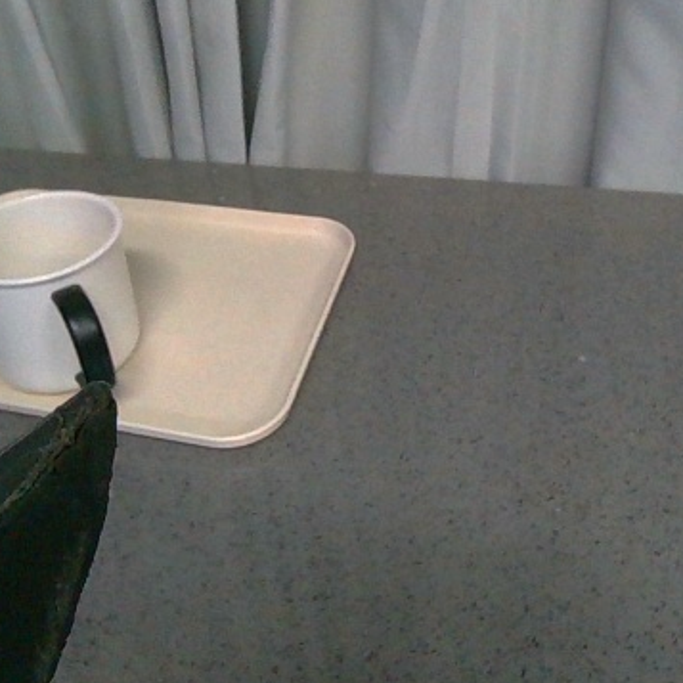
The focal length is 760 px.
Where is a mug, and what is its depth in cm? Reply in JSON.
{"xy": [27, 314], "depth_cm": 40.6}
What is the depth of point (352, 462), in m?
0.402
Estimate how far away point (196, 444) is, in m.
0.414
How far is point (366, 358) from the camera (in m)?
0.472
